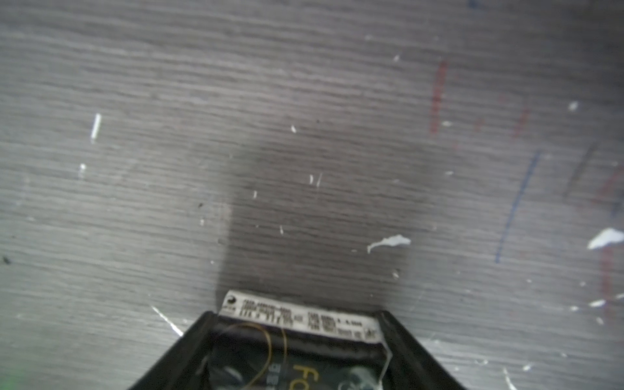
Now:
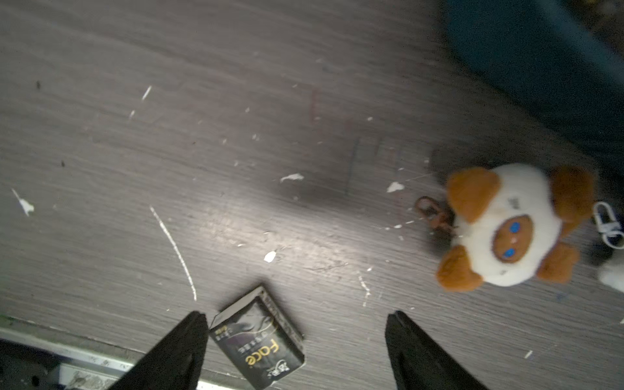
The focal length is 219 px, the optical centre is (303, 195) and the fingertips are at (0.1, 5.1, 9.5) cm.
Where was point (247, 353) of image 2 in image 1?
out of view
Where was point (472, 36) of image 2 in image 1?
out of view
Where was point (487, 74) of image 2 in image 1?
out of view
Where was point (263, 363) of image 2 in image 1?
out of view
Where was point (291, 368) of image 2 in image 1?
out of view
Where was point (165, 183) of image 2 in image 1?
[168, 272]
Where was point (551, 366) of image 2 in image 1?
out of view
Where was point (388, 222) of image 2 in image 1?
[579, 298]
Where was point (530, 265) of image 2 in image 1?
out of view
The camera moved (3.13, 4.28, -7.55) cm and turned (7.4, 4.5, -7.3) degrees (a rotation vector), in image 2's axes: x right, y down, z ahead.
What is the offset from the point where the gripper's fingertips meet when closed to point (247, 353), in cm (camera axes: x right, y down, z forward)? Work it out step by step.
Same point in image 1: out of view, so can't triangulate
Depth ≈ 15.9 cm
Right of the camera ≈ -4.1 cm
Down from the camera ≈ 10.7 cm
From the fingertips = (right, down, depth) - fingertips = (-4.1, 10.7, 15.9) - (0.1, 5.1, 9.5) = (-4.2, 5.6, 6.4) cm
Between the fingers? no
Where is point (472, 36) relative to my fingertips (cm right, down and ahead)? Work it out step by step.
Same point in image 1: out of view, so can't triangulate
Depth ≈ 11.7 cm
Right of the camera ≈ 9.1 cm
Down from the camera ≈ -8.0 cm
From the fingertips = (right, down, depth) - fingertips = (9.1, -8.0, 11.7) - (0.1, 5.1, 9.5) = (9.0, -13.1, 2.2) cm
Between the fingers? no
